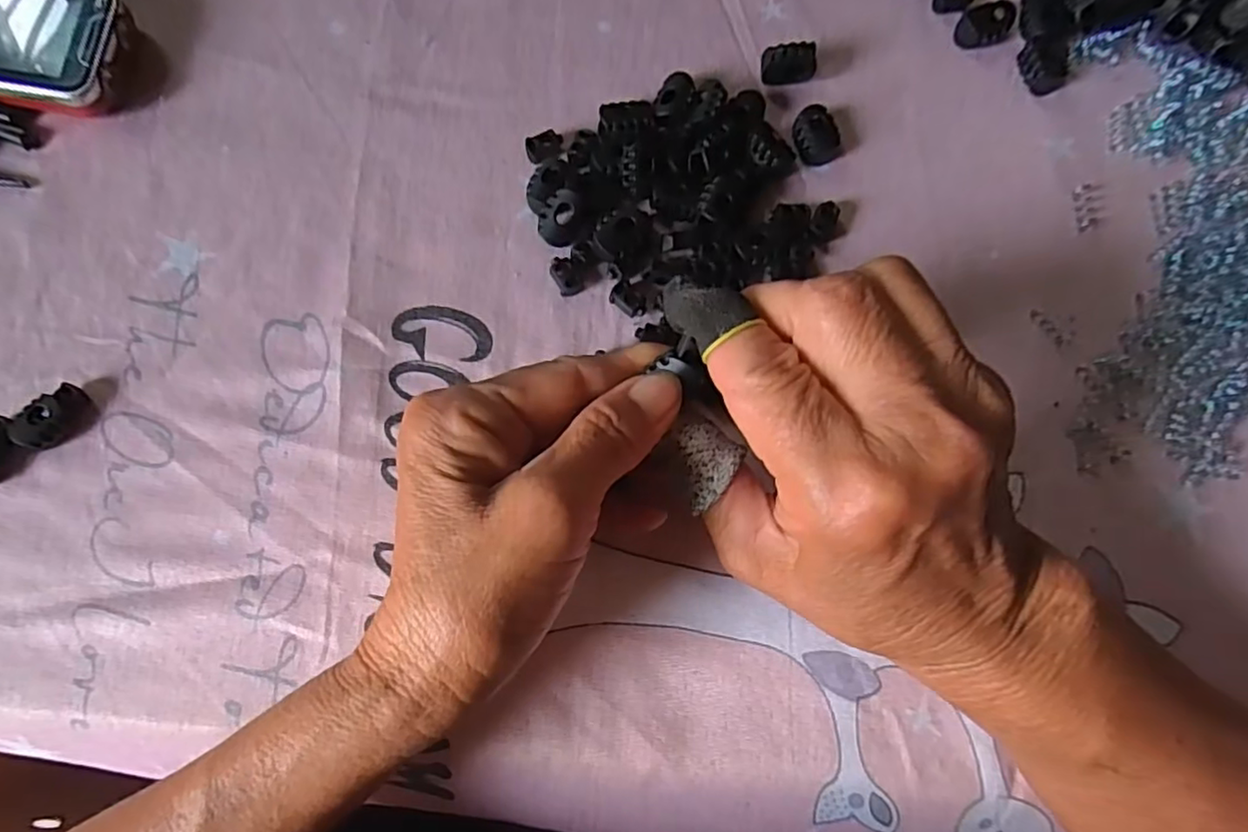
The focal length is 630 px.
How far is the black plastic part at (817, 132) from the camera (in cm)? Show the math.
Endpoints: (815, 104), (815, 167)
Actual span ≈ 2.7 cm
Span in the image = 167 - 104 = 63 px
Distance = focal length × actual span / span in the image = 630 × 2.7 / 63 = 27.0 cm
